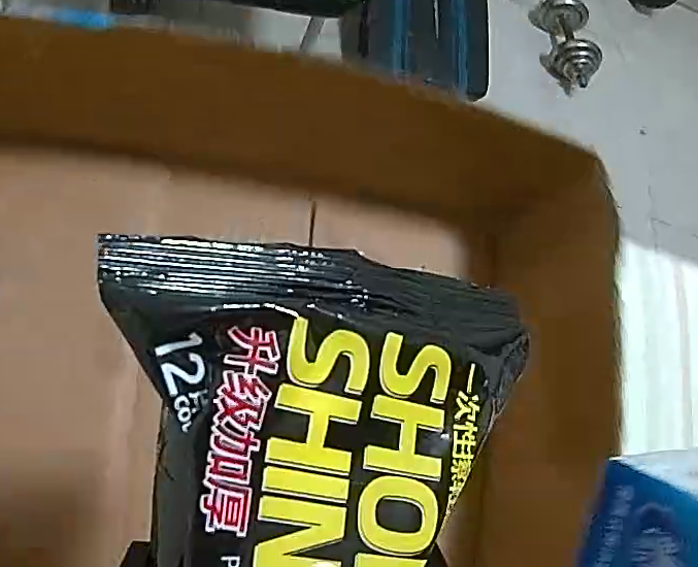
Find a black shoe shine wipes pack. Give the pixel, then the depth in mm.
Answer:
[318,504], 94 mm

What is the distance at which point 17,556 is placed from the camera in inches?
9.72

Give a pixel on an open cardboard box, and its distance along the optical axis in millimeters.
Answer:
(574, 268), 339 millimeters

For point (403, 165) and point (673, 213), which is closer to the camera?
point (403, 165)

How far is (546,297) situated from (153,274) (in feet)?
0.97

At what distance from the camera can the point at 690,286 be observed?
0.46 metres

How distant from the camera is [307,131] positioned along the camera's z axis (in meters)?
0.30

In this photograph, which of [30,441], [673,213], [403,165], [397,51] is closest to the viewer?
[30,441]

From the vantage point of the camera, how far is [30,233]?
28.9 centimetres

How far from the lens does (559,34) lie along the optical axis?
1.54 meters

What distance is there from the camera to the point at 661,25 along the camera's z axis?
1847 mm

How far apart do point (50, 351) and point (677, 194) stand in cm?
171.1

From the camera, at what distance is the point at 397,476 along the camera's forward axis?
0.10m

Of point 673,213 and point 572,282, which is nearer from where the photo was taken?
point 572,282

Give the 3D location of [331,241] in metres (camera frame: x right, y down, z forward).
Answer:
(-0.009, -0.023, 0.347)

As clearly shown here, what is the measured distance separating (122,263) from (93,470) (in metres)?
0.21

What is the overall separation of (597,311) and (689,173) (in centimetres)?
161.7

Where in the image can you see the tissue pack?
[678, 566]

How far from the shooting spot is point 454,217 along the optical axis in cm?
37.1

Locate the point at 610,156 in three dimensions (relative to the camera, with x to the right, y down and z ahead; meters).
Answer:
(0.670, -0.342, 1.513)
